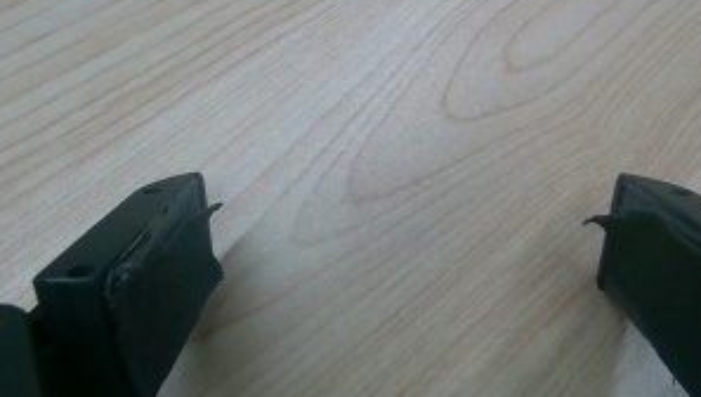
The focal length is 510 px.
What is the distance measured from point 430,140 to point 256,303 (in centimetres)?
5.2

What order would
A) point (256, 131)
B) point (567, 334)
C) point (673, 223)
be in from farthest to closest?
point (256, 131)
point (567, 334)
point (673, 223)

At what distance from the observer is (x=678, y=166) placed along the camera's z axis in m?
0.113

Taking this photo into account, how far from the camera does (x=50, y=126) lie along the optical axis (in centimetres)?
12.0

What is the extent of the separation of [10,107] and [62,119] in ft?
0.044

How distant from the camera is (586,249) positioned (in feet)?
0.344

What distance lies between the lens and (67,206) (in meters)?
0.111

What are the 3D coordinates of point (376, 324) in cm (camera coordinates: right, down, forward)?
(0.5, 2.5, 9.9)

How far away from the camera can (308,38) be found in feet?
0.430

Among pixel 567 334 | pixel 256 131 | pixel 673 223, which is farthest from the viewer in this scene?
pixel 256 131

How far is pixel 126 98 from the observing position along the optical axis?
0.406ft

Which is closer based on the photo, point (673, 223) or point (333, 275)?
point (673, 223)

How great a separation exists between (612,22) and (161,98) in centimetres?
11.5

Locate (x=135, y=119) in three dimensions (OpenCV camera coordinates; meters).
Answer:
(-0.050, -0.018, 0.121)

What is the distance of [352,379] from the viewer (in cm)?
9.5

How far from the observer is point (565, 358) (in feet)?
0.313

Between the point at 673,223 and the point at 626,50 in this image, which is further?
the point at 626,50

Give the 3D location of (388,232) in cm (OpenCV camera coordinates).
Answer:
(0.8, 0.7, 10.7)

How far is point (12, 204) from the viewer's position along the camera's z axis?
4.40 inches

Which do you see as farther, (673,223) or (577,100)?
(577,100)

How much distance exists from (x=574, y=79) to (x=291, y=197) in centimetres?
7.5

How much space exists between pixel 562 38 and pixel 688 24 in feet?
0.113

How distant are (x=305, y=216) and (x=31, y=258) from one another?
0.057m
